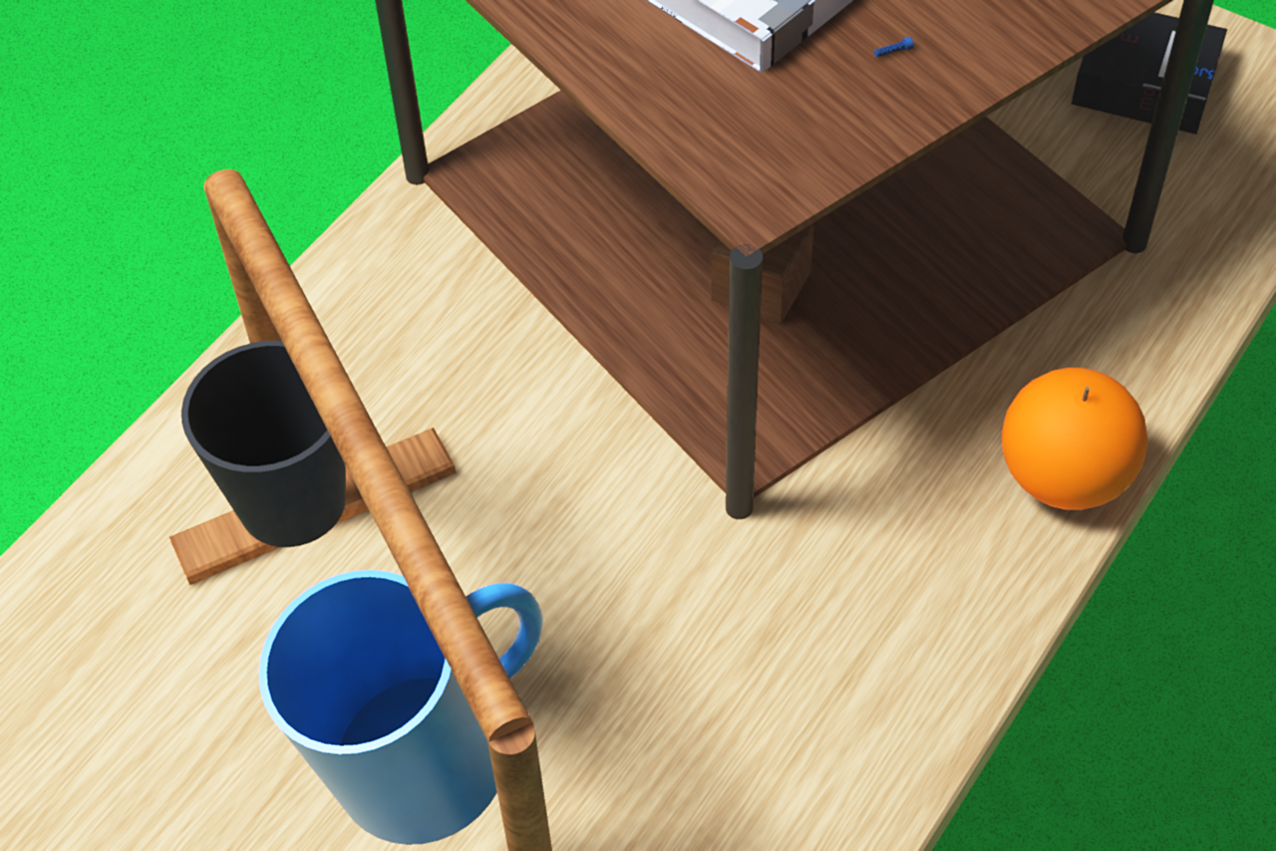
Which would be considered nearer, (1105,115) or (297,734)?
(297,734)

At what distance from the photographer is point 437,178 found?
4.172 ft

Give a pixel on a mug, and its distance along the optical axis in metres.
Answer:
(374, 685), 0.884 metres

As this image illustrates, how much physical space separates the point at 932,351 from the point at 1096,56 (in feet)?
0.821

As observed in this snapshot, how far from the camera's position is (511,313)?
1213 mm

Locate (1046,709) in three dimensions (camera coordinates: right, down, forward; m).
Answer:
(0.355, 0.248, 1.750)

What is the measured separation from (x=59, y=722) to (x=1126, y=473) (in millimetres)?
582

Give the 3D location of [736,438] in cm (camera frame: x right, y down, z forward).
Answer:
(5.2, 0.7, 106.0)

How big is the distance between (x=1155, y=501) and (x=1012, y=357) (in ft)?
2.444

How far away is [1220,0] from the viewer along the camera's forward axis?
2.264 meters

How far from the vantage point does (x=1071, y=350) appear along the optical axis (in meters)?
1.186

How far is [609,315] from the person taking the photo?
3.948ft

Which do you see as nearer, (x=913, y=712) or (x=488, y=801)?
(x=488, y=801)

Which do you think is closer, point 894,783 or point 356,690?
point 356,690

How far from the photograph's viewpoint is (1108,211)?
124.9cm

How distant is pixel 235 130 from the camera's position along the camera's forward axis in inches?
86.00

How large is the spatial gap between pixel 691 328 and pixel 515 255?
12.2cm

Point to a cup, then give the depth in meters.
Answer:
(260, 428), 0.922 meters

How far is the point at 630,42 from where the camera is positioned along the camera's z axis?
1039 millimetres
